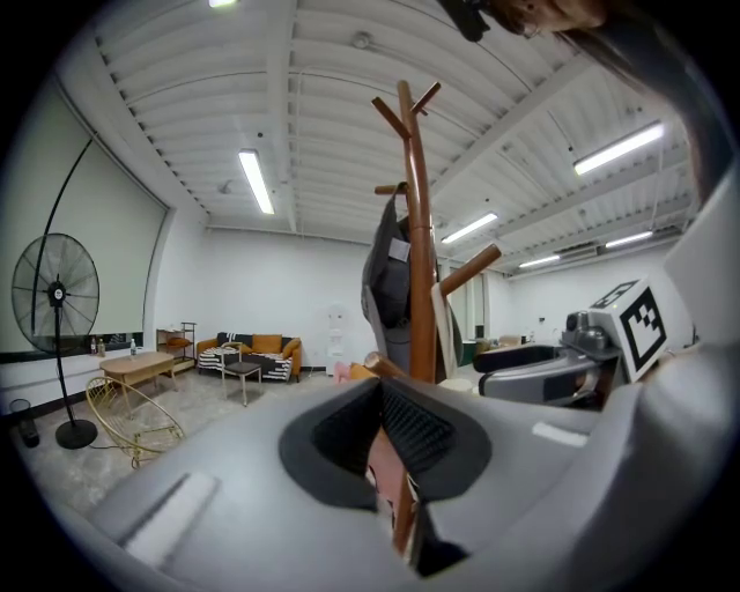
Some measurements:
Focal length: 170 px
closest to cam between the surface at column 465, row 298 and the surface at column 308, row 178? The surface at column 308, row 178 is closest.
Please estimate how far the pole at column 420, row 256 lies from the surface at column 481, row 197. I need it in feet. My estimate is 9.3 feet.
